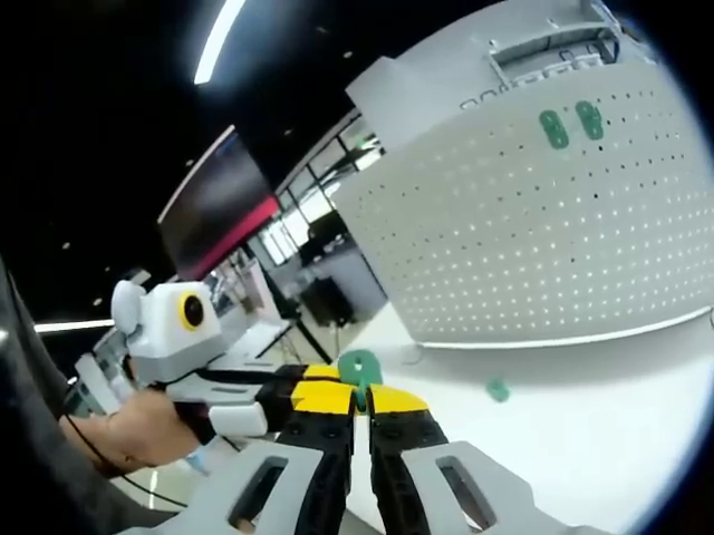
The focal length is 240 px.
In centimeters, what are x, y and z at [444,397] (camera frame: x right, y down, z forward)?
(14.0, 20.4, 34.2)

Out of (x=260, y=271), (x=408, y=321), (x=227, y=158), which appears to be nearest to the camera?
(x=408, y=321)

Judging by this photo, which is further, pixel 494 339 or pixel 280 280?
pixel 280 280

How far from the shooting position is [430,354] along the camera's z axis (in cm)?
45.9

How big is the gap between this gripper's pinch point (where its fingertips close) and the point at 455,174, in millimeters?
253

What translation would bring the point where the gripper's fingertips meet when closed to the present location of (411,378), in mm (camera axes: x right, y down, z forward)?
(87, 147, 300)

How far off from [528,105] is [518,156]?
0.066m

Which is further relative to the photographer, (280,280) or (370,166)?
(280,280)

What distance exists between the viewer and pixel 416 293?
42.3cm

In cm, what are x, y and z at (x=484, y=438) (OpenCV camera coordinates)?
(16.8, 22.2, 23.2)

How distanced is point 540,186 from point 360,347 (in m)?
0.564

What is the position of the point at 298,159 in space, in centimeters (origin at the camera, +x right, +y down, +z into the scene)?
(-123.5, -228.0, 413.8)

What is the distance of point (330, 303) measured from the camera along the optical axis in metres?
2.765

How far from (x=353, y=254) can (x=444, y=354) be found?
2.189m

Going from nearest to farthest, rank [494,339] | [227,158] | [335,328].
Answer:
[494,339]
[227,158]
[335,328]

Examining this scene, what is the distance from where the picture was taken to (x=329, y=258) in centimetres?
278.8

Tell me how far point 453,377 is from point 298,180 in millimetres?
5084

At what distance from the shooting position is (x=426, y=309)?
42.9 centimetres

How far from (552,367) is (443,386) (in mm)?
195

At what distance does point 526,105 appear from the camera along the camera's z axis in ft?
0.517

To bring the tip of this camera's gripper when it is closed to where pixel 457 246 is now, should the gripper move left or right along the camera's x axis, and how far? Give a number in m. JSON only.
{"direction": "right", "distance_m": 0.128}

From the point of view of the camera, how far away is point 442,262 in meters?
0.353

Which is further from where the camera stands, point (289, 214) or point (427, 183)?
point (289, 214)

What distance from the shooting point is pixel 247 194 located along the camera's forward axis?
616 millimetres

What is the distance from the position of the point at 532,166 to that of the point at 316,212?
16.308 ft

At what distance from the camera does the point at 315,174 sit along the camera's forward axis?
4.397m

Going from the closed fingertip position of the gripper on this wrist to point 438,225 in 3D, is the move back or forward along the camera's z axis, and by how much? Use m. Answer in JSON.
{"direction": "forward", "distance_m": 0.193}
